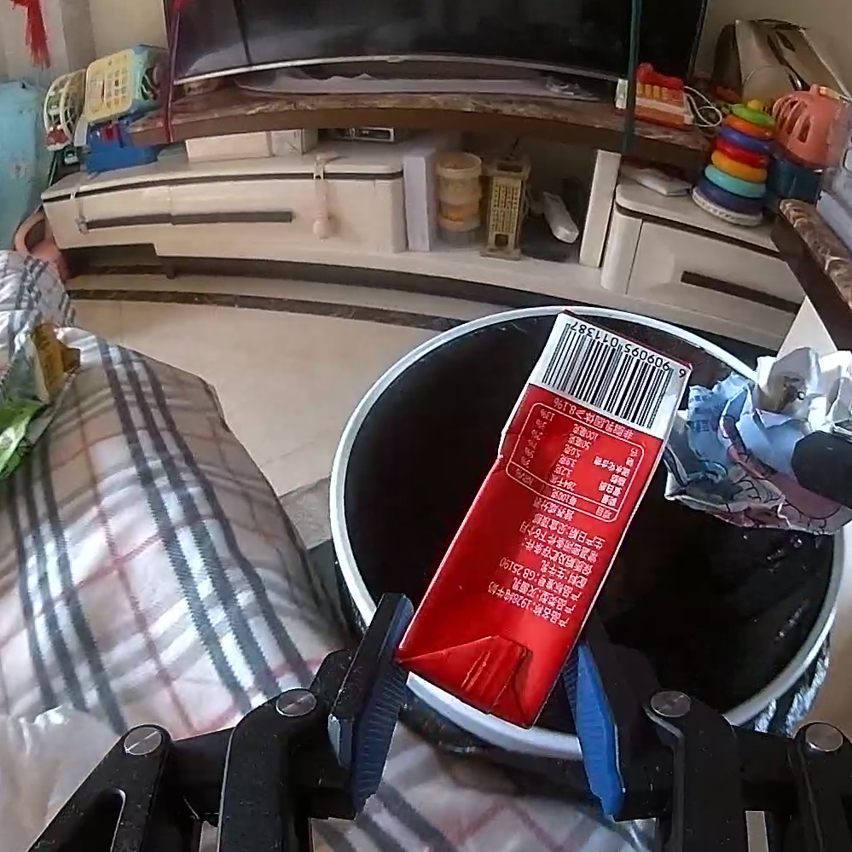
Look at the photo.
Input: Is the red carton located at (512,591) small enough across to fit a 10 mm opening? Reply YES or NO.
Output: NO
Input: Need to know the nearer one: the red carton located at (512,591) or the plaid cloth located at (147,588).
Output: The red carton
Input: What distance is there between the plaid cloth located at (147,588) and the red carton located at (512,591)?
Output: ~15.1 cm
